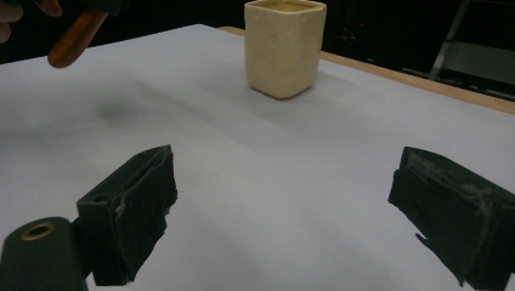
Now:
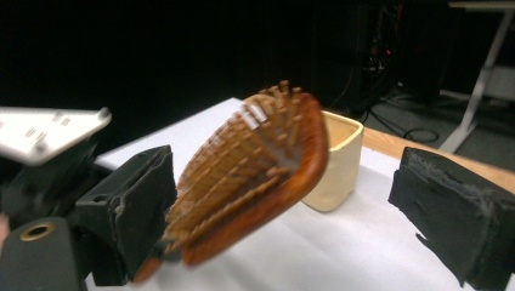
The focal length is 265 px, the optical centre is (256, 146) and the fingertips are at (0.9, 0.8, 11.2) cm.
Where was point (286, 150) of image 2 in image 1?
out of view
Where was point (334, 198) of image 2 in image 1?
[293, 80]
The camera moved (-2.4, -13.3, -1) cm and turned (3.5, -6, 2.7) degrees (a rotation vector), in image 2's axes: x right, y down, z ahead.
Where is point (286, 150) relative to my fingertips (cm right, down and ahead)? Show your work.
Match in image 1: out of view, so can't triangulate
Depth: about 14.1 cm
Right of the camera = (x - centre x) * depth / focal length = (286 - 256) * 14.1 / 265 = 1.6 cm
Down from the camera = (y - centre y) * depth / focal length = (150 - 146) * 14.1 / 265 = 0.2 cm
From the fingertips = (right, down, depth) - fingertips = (1.6, 0.2, 14.1) - (0.9, 0.8, 11.2) = (0.7, -0.6, 2.9) cm
Between the fingers? no
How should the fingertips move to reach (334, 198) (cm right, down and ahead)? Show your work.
Match in image 1: (293, 80)
Lens distortion: small
Corrected for the turn = (293, 80) rotated by (-3.5, 6, -2.7) degrees = (318, 94)
Shift in y = 94 - 198 = -104 px
Pixels from centre = 94 - 146 = -52 px
Depth = (focal length * move down - pixels from centre * move ahead) / shift = (265 * (-13.3) - (-52) * (-1)) / (-104) = (-3524.5 - 52) / (-104) = -3576.5 / (-104) = 34.4 cm
Right of the camera = (x - centre x) * depth / focal length = (334 - 256) * 34.4 / 265 = 10.1 cm
Down from the camera = (y - centre y) * depth / focal length = (198 - 146) * 34.4 / 265 = 6.8 cm
From the fingertips = (right, down, depth) - fingertips = (10.1, 6.8, 34.4) - (0.9, 0.8, 11.2) = (9.2, 6.0, 23.2) cm
Between the fingers? no
